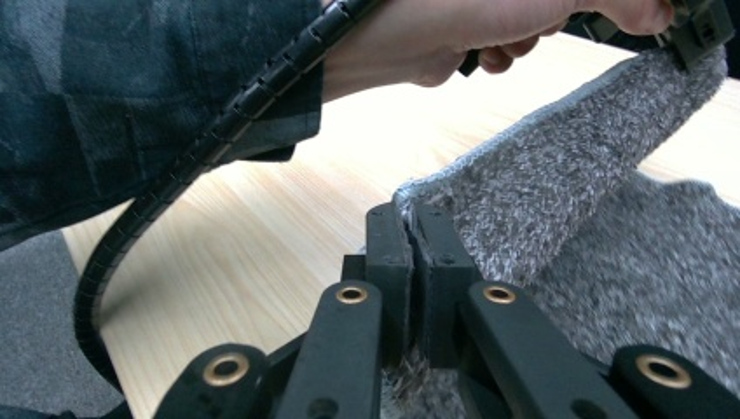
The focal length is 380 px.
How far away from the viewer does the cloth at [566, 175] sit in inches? 6.1 inches
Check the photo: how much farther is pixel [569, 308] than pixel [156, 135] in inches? 2.4 inches
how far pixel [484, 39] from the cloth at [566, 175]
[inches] 2.5 inches
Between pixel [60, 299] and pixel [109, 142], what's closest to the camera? Pixel [109, 142]
